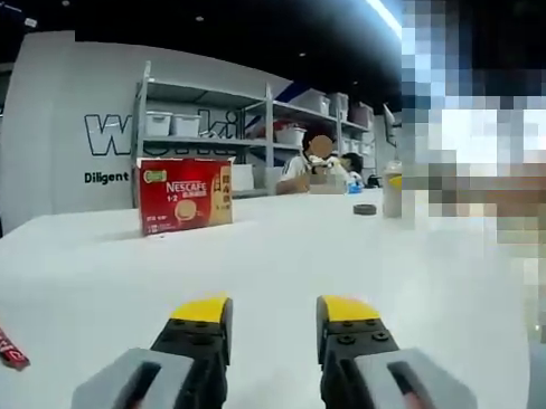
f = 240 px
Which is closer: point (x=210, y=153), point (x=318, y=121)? Point (x=210, y=153).
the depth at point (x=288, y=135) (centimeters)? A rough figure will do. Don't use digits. Three hundred twenty centimetres.
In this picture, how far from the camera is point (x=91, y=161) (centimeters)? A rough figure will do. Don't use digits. One hundred ninety-five centimetres.
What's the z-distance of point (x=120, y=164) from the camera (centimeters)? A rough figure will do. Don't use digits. Two hundred nineteen centimetres.
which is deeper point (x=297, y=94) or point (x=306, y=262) Point (x=297, y=94).
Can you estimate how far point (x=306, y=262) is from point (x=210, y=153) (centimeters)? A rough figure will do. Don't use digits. Two hundred eighty-two centimetres.
